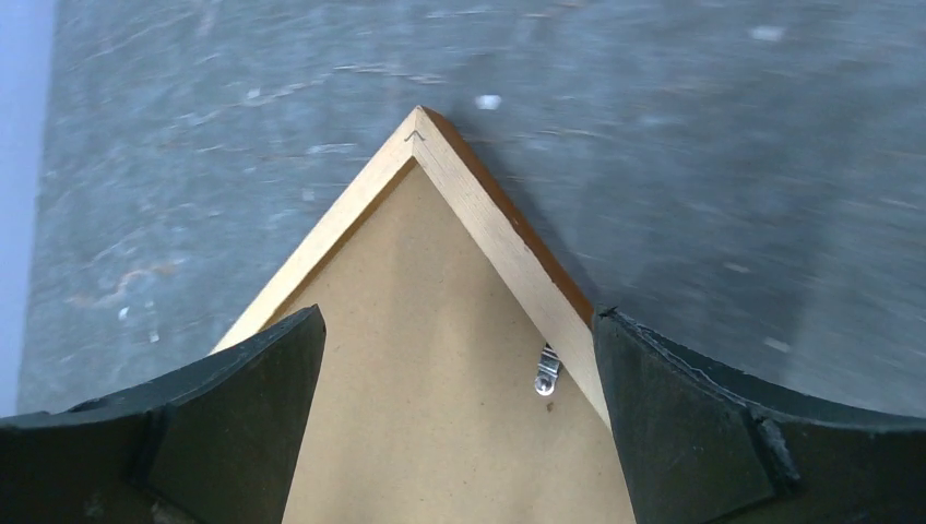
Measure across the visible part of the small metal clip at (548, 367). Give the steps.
Physical size: about 1.7 cm
Edges: (542, 395), (553, 351)
Size in pixels = sqrt((553 - 542)^2 + (395 - 351)^2) = 45 px
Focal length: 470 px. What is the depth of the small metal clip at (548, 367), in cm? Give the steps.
Distance = focal length * physical size / size in pixels = 470 * 1.7 / 45 = 17.8 cm
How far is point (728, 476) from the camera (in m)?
0.073
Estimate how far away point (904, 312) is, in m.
0.130
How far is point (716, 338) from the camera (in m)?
0.152
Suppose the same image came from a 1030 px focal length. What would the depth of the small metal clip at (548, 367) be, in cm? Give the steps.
Distance = focal length * physical size / size in pixels = 1030 * 1.7 / 45 = 38.9 cm
